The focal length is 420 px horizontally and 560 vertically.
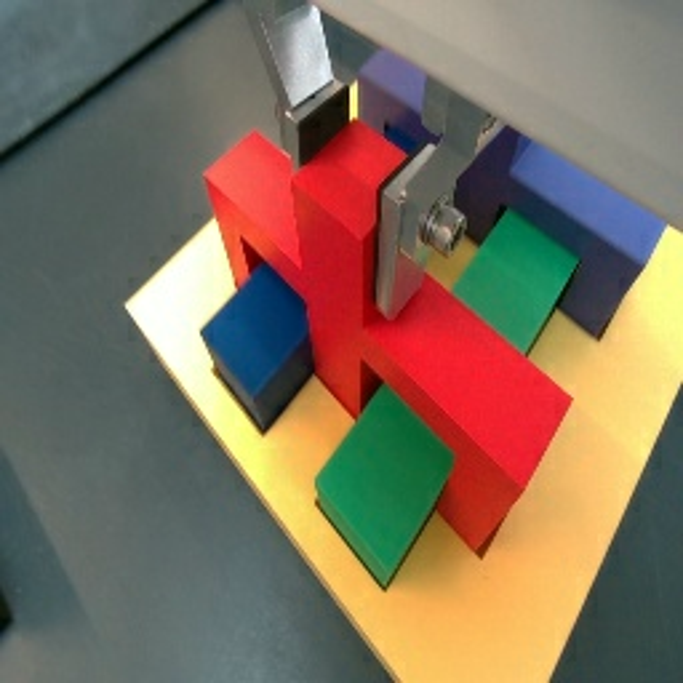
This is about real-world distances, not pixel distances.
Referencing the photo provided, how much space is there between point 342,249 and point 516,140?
0.10 metres

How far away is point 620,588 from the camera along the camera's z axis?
0.688 feet

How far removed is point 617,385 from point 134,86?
0.42 m

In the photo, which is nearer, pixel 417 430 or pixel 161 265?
pixel 417 430

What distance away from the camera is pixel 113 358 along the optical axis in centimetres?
27.3

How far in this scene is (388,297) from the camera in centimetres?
14.0

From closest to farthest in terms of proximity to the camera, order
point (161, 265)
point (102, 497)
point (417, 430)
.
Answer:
point (417, 430)
point (102, 497)
point (161, 265)

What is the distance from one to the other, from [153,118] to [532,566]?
0.38 metres

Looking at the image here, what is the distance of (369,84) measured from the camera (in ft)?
0.74

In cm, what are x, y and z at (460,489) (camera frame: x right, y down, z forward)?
(4.8, 4.2, 15.8)

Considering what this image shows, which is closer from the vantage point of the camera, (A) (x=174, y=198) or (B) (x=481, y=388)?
(B) (x=481, y=388)

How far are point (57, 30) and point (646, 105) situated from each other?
0.46 m

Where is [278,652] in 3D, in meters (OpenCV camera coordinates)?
(-0.027, 0.116, 0.206)

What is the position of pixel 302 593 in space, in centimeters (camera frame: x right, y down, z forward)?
(-1.6, 9.8, 21.5)

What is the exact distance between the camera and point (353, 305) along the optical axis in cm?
14.9

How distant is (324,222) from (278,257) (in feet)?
0.15

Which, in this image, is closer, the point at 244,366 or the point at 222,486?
the point at 244,366

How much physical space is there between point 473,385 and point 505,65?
9.1 cm

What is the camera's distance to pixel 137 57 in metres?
0.40

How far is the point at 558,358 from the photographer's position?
7.86 inches

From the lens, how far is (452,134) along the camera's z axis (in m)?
0.11

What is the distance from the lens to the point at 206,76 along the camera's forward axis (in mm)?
383

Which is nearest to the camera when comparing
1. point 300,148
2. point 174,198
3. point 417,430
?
point 300,148
